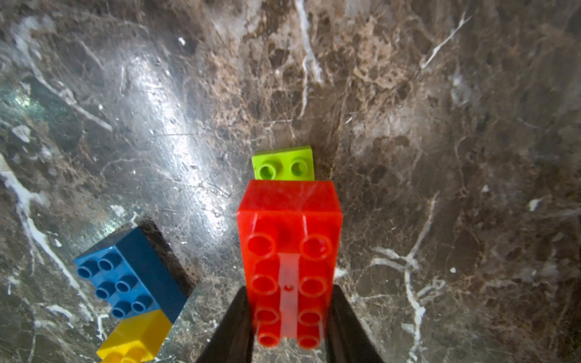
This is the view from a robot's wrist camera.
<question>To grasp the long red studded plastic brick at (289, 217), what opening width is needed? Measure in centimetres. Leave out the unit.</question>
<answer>3.2</answer>
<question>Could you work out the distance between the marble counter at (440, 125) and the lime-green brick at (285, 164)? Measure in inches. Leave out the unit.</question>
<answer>3.3</answer>
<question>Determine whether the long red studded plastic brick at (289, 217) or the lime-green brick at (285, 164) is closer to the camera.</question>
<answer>long red studded plastic brick</answer>
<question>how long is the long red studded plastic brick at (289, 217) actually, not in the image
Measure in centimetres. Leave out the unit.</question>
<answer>6.4</answer>
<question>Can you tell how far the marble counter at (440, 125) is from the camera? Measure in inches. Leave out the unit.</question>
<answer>4.2</answer>
